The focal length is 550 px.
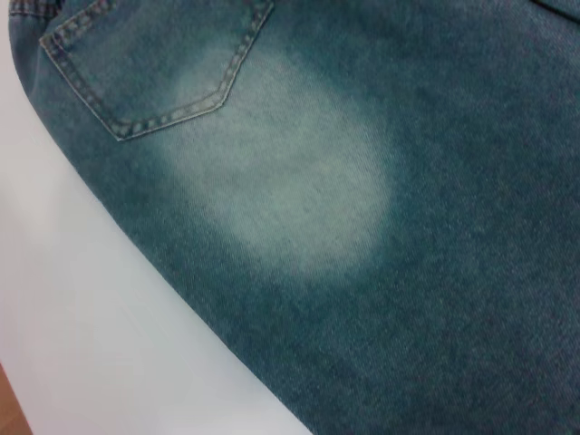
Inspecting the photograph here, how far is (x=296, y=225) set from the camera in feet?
0.853

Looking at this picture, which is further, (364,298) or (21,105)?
(21,105)

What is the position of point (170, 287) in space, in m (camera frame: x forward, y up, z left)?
(0.274, -0.034, 0.063)

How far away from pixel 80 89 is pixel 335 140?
17.4 centimetres

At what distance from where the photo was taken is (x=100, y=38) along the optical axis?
0.351m

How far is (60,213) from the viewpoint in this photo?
31.8cm

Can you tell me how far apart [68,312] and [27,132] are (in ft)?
0.429

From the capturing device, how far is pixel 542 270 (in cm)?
21.6

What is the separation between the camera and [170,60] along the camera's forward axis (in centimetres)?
32.2

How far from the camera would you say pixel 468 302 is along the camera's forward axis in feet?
0.724

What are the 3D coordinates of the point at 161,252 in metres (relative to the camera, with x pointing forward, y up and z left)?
(0.281, -0.017, 0.069)

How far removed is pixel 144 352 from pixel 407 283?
13.0 centimetres

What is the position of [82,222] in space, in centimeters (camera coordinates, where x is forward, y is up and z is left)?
(31.0, -0.2, 12.0)

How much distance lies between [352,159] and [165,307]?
0.117 meters

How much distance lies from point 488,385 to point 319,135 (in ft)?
0.449

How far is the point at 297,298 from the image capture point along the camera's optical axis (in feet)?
0.809

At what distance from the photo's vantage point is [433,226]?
0.237 metres

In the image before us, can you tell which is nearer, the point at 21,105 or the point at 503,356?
the point at 503,356

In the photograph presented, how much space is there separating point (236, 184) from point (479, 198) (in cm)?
11.8

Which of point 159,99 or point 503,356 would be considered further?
point 159,99

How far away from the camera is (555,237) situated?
8.58 inches
